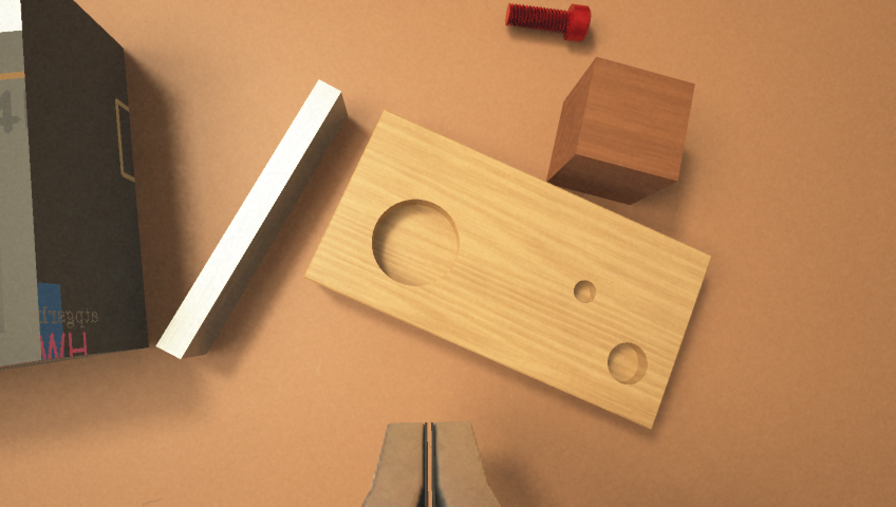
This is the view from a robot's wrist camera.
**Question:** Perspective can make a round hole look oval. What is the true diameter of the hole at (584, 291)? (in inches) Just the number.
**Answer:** 0.3

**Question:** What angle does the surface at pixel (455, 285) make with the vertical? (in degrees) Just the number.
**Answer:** 90

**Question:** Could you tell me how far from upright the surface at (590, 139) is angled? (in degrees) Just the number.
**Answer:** 90

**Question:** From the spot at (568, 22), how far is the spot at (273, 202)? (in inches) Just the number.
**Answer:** 4.8

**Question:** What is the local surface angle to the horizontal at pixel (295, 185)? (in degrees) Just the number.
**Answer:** 90

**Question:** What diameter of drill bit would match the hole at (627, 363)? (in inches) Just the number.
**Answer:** 0.5

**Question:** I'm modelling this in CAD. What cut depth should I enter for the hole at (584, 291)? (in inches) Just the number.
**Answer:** 0.2

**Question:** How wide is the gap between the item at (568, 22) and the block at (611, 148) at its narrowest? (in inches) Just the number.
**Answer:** 0.9

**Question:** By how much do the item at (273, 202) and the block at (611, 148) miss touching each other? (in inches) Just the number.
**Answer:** 2.9

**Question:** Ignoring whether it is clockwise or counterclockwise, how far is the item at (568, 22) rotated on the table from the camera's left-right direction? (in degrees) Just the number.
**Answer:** 5

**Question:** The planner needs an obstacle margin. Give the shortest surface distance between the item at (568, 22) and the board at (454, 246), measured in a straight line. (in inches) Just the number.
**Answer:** 2.1

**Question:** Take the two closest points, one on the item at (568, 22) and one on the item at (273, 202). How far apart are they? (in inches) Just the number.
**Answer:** 2.6

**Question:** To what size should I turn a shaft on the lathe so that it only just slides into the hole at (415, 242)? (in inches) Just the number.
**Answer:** 1.1

